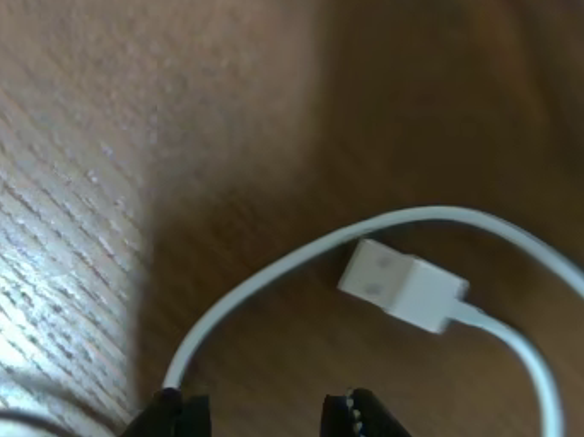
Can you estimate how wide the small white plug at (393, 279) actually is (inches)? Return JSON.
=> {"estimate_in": 0.5}
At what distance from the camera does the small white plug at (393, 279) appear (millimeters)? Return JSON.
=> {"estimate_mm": 122}
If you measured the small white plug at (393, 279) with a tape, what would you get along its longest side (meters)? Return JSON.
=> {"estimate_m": 0.026}
